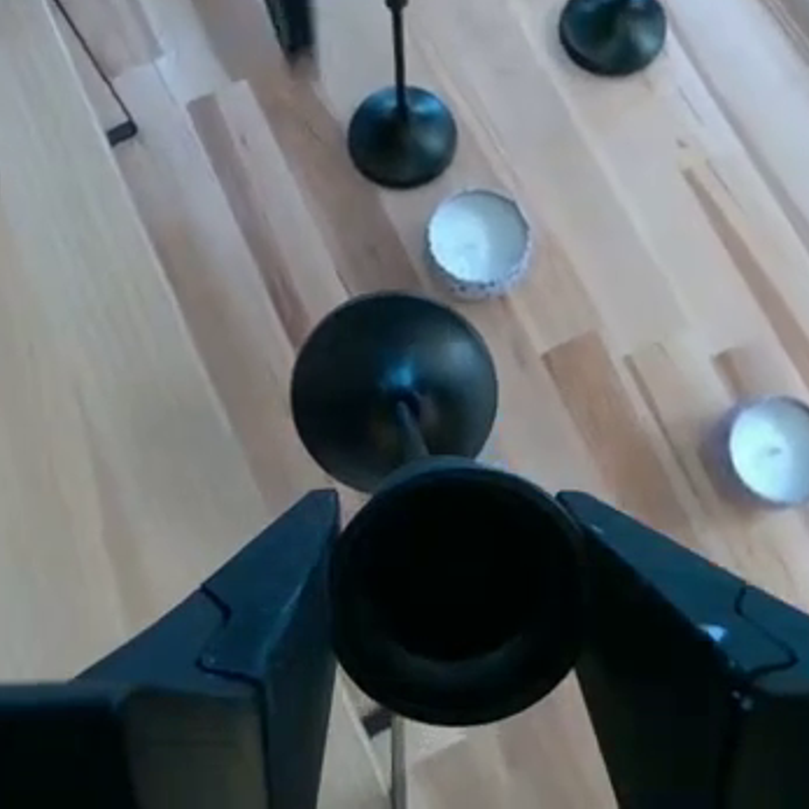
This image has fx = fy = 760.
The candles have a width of 6 cm.
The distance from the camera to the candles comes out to 44 cm.
